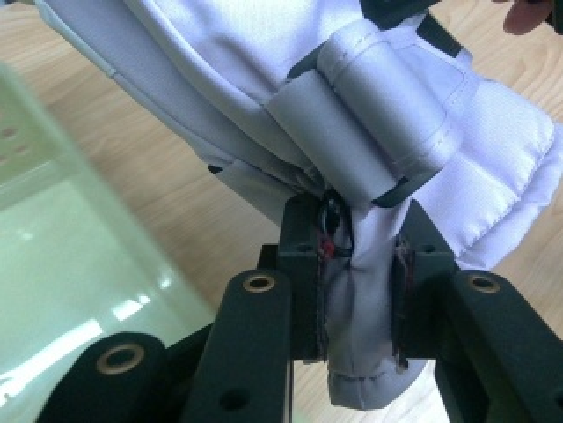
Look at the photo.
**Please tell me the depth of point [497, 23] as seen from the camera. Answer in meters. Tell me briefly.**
From the viewpoint of this photo, point [497, 23] is 0.433 m away.

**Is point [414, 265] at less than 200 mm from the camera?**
Yes.

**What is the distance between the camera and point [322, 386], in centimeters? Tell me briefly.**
From the lens, point [322, 386] is about 24.0 cm away.

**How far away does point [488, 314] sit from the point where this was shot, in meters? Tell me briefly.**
Measured from the camera, point [488, 314] is 0.060 m away.

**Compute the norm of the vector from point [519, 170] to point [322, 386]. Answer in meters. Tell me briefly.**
Point [322, 386] lies at a distance from point [519, 170] of about 0.187 m.

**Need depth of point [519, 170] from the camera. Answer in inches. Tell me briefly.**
The camera is separated from point [519, 170] by 4.1 in.

